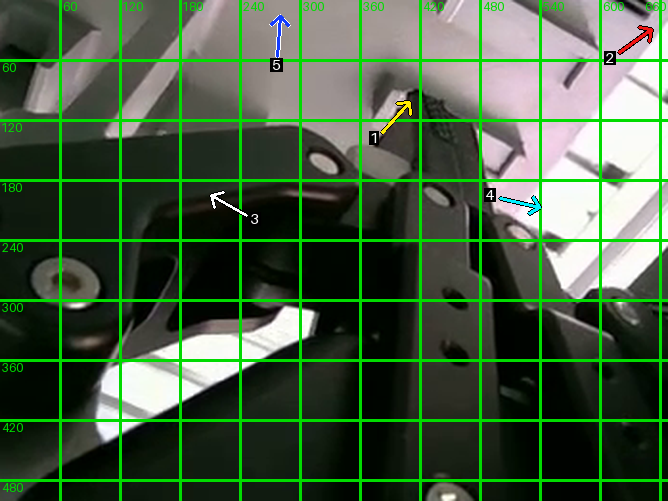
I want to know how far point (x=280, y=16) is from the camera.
about 10.4 inches
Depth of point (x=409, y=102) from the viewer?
about 6.4 inches
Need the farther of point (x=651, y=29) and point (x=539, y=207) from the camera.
point (x=539, y=207)
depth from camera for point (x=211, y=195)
about 3.9 inches
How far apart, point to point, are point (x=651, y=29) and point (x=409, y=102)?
about 5.6 inches
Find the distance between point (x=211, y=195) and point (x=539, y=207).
about 9.3 inches
